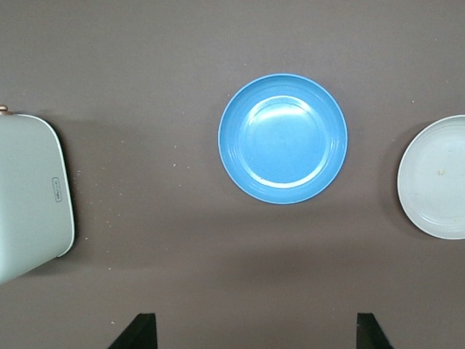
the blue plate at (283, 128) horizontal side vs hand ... Right
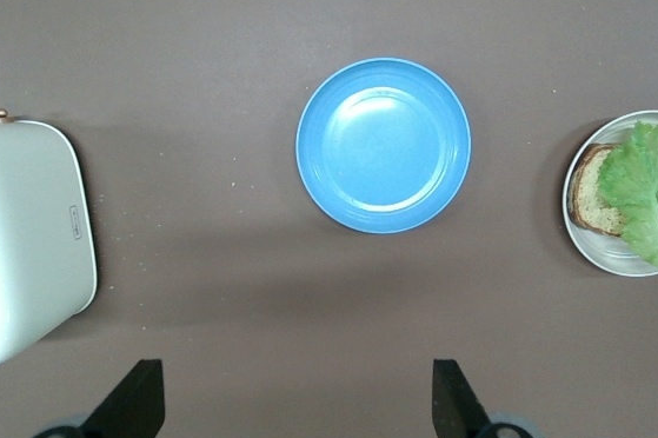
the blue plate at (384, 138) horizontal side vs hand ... Right
